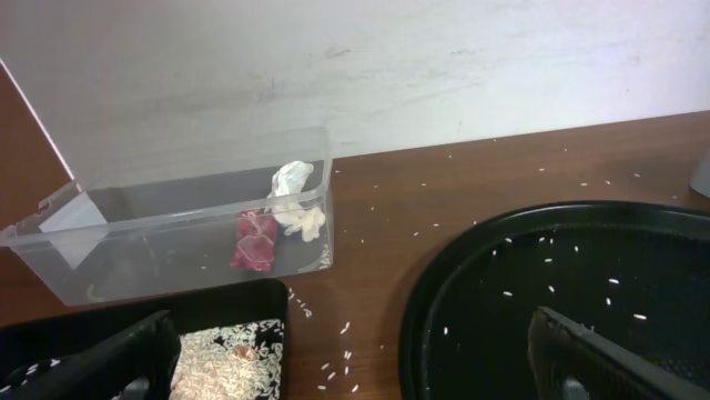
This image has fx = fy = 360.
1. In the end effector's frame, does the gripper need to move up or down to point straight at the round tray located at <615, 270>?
Down
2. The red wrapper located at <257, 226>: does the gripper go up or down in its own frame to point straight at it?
Down
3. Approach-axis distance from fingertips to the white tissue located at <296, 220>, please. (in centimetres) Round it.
22 cm
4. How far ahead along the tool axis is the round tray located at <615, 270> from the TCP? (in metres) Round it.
0.18 m
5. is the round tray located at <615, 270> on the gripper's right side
Yes
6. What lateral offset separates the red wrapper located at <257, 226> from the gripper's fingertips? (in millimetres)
88 mm to the left
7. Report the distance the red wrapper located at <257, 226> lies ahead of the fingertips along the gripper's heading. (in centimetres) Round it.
21 cm
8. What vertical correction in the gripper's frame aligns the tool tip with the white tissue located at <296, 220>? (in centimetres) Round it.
9 cm down
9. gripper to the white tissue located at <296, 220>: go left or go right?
Left
